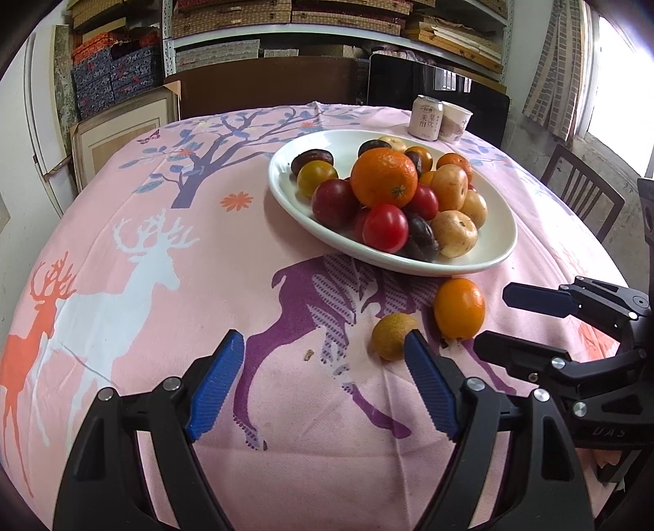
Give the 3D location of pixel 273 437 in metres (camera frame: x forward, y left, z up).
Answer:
(0.105, 0.025, -0.085)

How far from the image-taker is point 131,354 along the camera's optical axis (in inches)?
4.72

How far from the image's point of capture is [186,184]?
10.11 inches

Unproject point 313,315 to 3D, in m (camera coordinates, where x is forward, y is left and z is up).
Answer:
(0.159, 0.006, -0.030)

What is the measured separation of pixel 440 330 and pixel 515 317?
7.9 centimetres

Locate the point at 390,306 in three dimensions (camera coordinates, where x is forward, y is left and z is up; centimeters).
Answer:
(16.4, -4.5, -2.5)

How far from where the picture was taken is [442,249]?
0.178 metres

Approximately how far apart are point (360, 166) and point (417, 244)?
64mm

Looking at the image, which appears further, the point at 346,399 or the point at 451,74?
the point at 451,74

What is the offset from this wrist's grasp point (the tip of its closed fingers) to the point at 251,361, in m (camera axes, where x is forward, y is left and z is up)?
(0.003, 0.041, -0.018)

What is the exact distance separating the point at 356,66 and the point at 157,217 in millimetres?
1185

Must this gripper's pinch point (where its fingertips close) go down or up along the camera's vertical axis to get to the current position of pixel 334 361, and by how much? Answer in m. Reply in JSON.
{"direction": "down", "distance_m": 0.019}

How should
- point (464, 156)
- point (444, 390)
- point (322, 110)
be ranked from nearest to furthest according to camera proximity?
point (444, 390), point (464, 156), point (322, 110)

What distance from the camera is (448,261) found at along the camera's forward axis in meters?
0.186

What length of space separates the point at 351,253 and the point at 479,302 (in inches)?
3.53

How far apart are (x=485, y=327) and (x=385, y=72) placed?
1.198m

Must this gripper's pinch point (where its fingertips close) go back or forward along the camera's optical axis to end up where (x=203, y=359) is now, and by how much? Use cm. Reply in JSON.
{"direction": "back", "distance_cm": 4.3}

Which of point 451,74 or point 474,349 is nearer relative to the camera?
point 474,349

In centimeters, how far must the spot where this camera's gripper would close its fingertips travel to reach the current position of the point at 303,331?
2.3

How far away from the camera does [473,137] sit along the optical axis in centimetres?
48.9

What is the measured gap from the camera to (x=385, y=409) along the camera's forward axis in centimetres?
11.9

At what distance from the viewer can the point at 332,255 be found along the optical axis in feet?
0.625

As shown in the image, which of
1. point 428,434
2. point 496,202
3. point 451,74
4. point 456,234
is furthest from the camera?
point 451,74

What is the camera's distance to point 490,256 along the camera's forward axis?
0.180 m

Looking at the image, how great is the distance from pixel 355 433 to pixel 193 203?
0.247 metres

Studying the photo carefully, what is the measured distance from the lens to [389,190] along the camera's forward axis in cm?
15.0
